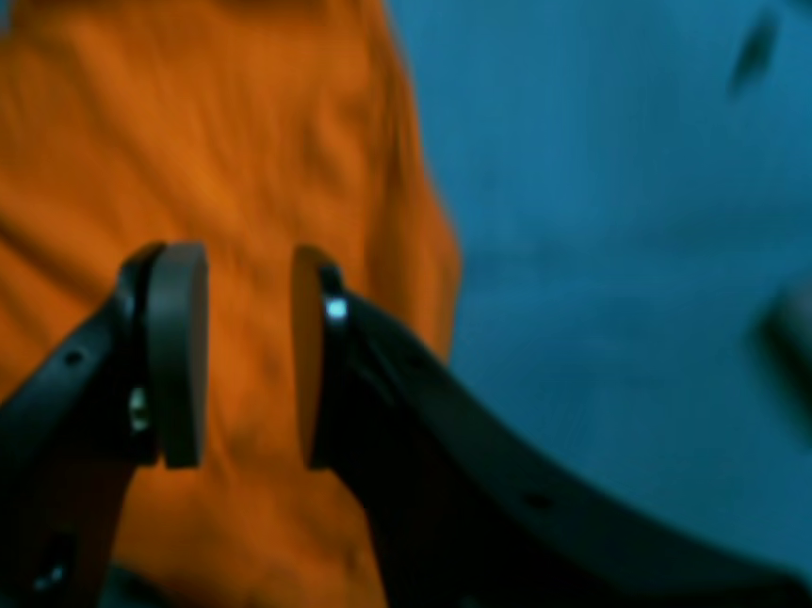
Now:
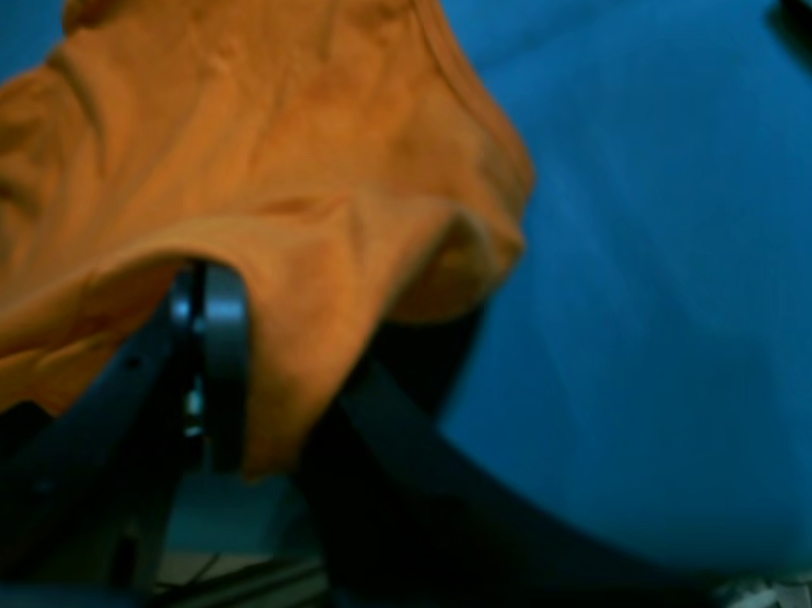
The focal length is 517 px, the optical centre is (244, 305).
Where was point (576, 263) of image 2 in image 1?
hidden
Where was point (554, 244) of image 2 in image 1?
hidden
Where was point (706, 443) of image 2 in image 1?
out of view
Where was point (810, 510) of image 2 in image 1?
out of view
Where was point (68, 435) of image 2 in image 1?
on the gripper
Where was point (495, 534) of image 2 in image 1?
on the gripper
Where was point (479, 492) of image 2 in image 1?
on the gripper
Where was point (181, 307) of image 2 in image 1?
on the gripper
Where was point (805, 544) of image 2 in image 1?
out of view
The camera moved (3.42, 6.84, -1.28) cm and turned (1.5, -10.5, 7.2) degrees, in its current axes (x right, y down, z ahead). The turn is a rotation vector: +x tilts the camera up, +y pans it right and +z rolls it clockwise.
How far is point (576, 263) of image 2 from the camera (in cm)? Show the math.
Match in image 1: hidden, so can't triangulate
Depth by eye ≈ 16.0 cm
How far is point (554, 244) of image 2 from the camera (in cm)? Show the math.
Match in image 1: hidden, so can't triangulate
Depth by eye ≈ 16.4 cm
